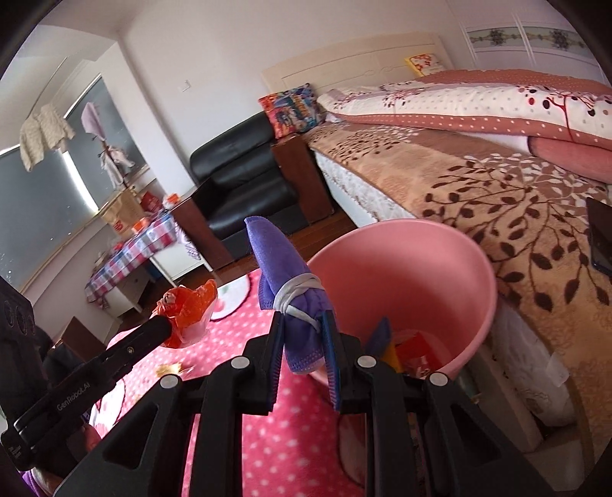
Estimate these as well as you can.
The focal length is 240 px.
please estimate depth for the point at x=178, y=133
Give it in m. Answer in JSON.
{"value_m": 1.598}
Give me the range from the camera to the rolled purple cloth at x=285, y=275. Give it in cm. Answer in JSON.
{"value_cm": 13.3}
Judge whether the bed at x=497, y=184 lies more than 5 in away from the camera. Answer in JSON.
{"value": true}
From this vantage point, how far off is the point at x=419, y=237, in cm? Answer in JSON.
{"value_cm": 27.7}
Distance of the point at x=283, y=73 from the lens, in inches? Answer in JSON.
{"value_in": 54.6}
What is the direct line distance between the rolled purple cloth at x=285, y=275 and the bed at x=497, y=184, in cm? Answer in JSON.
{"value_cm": 35.6}
